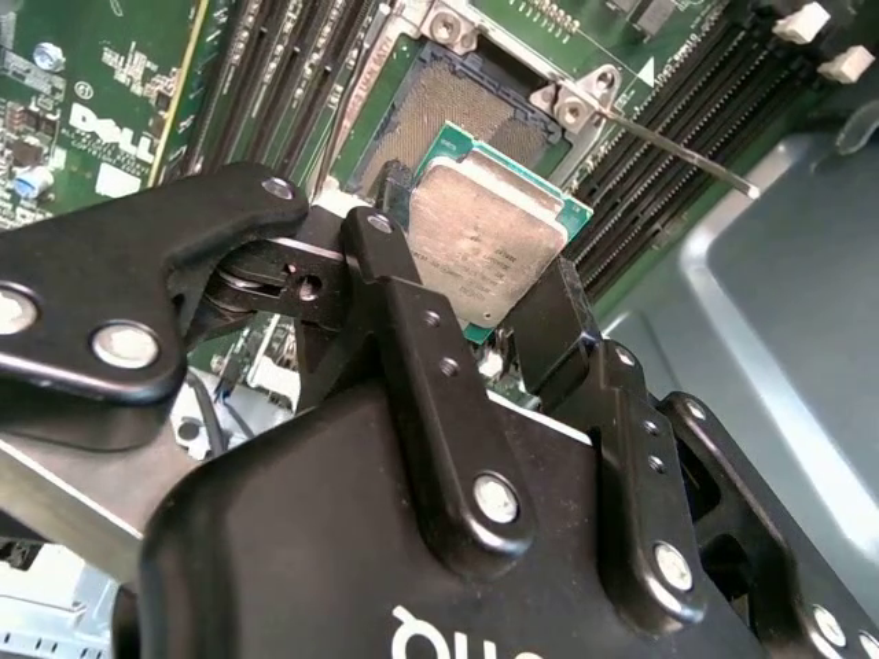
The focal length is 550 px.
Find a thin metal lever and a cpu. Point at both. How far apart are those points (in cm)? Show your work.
Thin metal lever: at (673, 148), depth: about 13.6 cm
Cpu: at (489, 243), depth: about 15.0 cm
Difference across the image: about 5.0 cm
Depth difference = 15.0 - 13.6 = 1.4 cm
Distance = sqrt(difference across the image^2 + depth difference^2) = sqrt(5.0^2 + 1.4^2) = 5.2 cm
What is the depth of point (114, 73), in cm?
16.9
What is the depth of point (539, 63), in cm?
16.2
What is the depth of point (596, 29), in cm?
16.1
